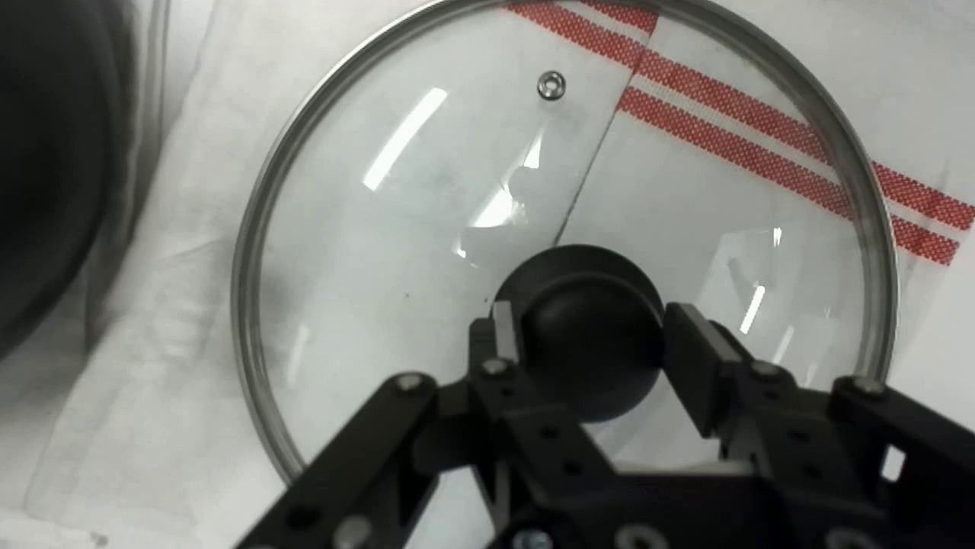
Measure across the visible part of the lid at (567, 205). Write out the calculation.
True size ~ 23.3 cm
Edge pixels: (236, 261), (865, 156)
Apparent size = sqrt((865 - 236)**2 + (261 - 156)**2) = 638 px
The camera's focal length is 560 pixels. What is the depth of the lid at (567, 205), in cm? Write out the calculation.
Distance from the camera = focal length * true size / apparent size = 560 * 23.3 / 638 = 20.5 cm
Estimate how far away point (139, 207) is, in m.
0.21
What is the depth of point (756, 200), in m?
0.21
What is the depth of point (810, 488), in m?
0.09
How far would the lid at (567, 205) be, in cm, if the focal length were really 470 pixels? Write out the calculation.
Distance from the camera = focal length * true size / apparent size = 470 * 23.3 / 638 = 17.2 cm
